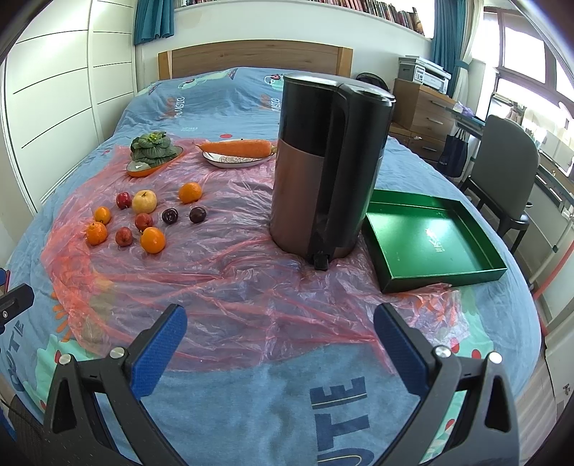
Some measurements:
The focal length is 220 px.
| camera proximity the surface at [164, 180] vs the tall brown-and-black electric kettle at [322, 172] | tall brown-and-black electric kettle at [322, 172] |
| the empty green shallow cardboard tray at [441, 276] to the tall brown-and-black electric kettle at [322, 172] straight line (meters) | 0.226 |
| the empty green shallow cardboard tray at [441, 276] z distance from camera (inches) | 9.9 |
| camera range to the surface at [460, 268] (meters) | 0.297 |
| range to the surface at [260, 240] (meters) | 0.331 |
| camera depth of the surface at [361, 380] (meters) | 0.188 |
